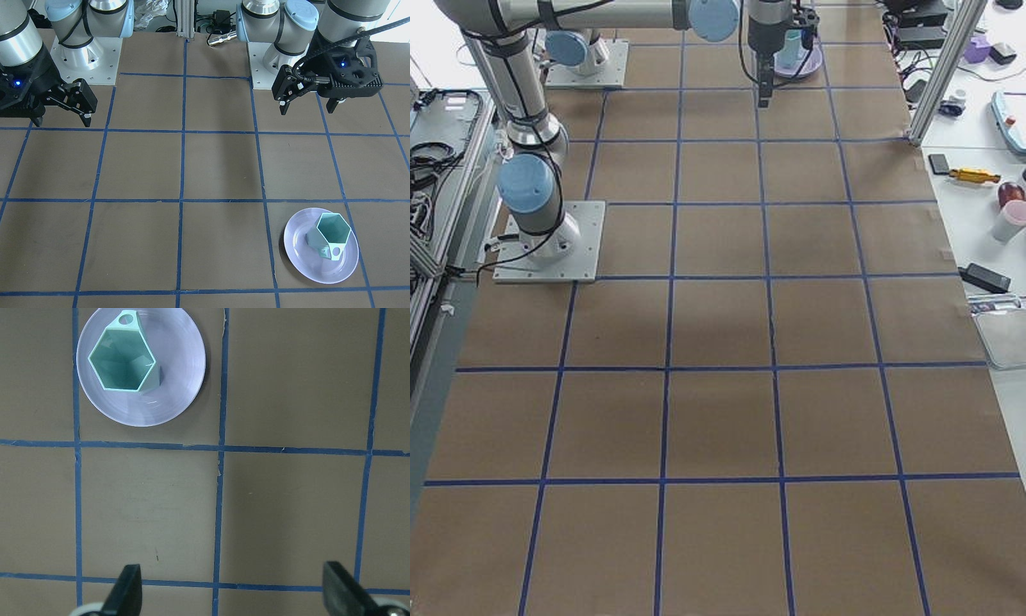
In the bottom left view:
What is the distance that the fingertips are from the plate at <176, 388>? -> 14.7 in.
